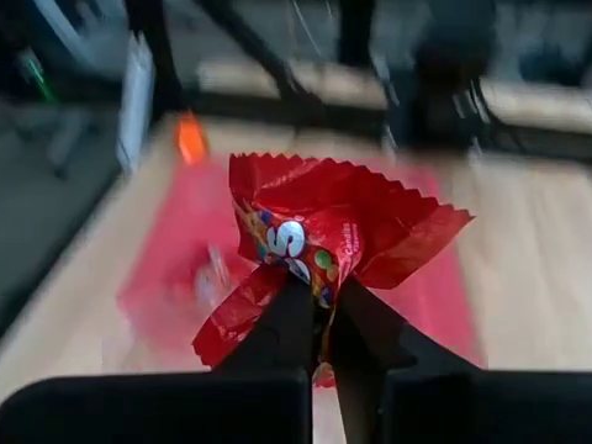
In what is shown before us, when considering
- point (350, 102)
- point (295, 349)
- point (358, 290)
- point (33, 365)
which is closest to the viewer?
point (295, 349)

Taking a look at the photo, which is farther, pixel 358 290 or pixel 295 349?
pixel 358 290

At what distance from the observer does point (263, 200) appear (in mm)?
104

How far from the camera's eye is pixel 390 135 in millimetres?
516

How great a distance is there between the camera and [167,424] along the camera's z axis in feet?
0.117

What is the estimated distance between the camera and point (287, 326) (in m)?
0.073

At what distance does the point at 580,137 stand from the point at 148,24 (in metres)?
0.566

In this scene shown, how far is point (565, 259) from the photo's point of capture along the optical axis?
40.6 centimetres

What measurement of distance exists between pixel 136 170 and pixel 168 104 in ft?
0.396

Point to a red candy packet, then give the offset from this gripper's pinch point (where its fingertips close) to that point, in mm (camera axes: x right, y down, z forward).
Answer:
(321, 241), offset (-3, -14, -16)

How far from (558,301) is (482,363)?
0.106 meters

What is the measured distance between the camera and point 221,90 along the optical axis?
1.926 ft

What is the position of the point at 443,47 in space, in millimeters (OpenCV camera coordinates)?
(154, -183, 420)

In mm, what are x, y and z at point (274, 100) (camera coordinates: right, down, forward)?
(-31, -173, 570)

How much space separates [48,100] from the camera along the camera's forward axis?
591 mm

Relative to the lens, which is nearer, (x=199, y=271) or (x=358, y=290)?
(x=358, y=290)

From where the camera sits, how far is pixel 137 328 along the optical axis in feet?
1.136

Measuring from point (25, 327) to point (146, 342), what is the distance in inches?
4.38
